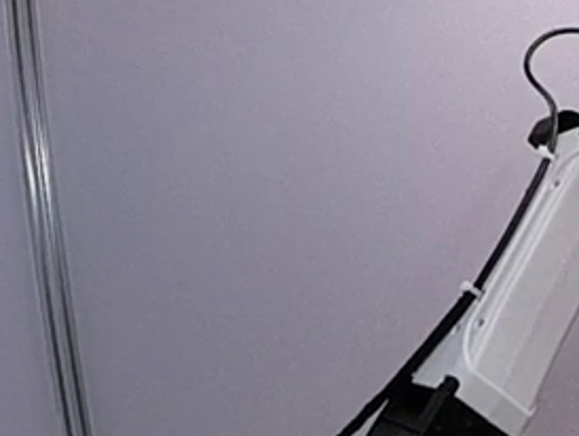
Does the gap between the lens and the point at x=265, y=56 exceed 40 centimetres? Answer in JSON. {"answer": true}
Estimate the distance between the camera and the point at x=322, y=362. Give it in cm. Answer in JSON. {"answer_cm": 81.8}
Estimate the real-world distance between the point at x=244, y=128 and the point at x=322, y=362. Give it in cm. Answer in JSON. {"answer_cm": 28.1}
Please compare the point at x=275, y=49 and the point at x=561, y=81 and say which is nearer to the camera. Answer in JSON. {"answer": "point at x=561, y=81"}
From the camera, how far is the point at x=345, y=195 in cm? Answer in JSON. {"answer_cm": 81.1}
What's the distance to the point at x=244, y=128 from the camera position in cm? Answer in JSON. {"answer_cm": 86.1}
